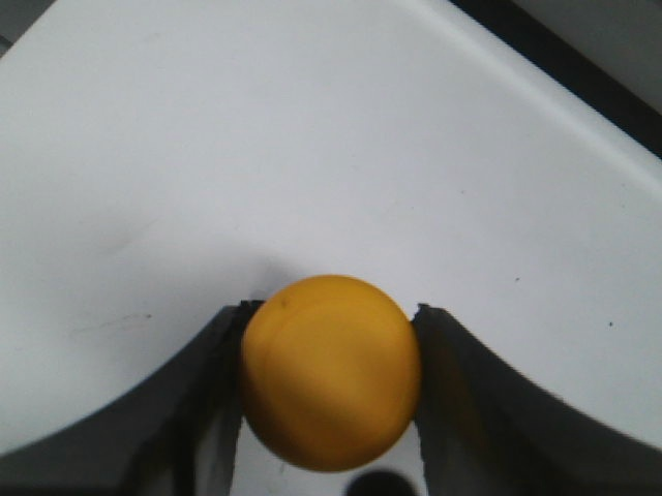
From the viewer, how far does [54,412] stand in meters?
0.158

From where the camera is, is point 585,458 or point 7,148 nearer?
point 585,458

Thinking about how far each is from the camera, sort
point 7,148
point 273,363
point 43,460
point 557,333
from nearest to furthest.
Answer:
point 43,460, point 273,363, point 7,148, point 557,333

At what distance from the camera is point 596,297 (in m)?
0.208

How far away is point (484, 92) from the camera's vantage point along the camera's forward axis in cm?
21.3

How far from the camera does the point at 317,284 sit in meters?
0.112

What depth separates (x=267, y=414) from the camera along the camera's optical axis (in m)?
0.102

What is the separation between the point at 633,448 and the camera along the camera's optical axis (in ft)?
0.219

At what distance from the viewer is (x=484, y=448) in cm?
7.9

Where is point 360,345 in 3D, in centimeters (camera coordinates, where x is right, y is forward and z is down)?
(0.6, 10.6, 2.5)

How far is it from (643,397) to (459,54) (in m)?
0.158

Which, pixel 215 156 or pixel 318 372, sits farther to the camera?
pixel 215 156

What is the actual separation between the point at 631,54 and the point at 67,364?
234 millimetres

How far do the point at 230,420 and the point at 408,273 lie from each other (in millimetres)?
102

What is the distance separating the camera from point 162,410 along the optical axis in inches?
2.92

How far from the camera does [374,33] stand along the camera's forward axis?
0.206m

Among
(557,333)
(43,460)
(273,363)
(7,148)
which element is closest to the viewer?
(43,460)

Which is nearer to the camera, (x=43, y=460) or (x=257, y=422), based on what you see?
(x=43, y=460)

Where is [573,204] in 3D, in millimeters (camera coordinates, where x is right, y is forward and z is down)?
(101, 213, -9)

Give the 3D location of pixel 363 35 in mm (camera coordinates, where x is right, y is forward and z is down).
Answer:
(13, 205, -76)

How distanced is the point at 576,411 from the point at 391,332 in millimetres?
40

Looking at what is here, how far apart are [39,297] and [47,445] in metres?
0.111

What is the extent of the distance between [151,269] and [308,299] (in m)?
0.085
